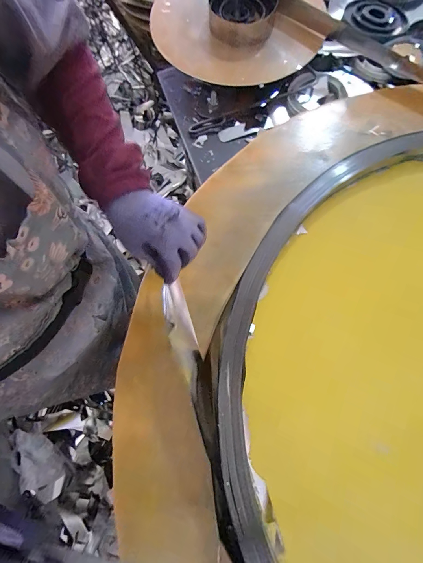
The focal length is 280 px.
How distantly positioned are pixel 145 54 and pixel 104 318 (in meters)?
1.316

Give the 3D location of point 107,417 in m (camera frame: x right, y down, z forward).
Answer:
(-0.401, 0.521, 1.125)

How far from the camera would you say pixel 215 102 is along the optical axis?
0.593 metres

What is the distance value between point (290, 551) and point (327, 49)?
936mm

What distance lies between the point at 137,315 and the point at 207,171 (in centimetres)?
33.3

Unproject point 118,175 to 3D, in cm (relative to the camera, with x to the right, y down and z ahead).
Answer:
(-10.3, -11.8, 30.6)

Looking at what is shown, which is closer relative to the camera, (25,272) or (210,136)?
(25,272)

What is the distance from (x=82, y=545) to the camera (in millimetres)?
1042

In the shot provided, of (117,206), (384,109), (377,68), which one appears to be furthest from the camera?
(377,68)

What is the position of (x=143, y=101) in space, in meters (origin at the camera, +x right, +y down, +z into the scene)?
(-0.388, -1.041, 1.555)

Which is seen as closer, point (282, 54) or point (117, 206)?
point (117, 206)

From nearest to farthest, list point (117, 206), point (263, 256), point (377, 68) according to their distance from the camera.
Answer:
point (117, 206) → point (263, 256) → point (377, 68)

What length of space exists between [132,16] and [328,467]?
161.3cm

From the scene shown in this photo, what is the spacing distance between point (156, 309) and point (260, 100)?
513mm

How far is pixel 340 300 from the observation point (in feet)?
1.661

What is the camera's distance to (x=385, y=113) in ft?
1.683

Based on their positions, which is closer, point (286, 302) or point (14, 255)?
point (14, 255)

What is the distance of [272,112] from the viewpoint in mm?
600

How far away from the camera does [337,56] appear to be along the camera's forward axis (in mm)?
596

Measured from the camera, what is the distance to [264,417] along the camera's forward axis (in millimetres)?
524

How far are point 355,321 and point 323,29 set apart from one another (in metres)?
0.613

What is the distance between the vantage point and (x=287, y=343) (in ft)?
1.797

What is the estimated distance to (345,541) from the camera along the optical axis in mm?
408
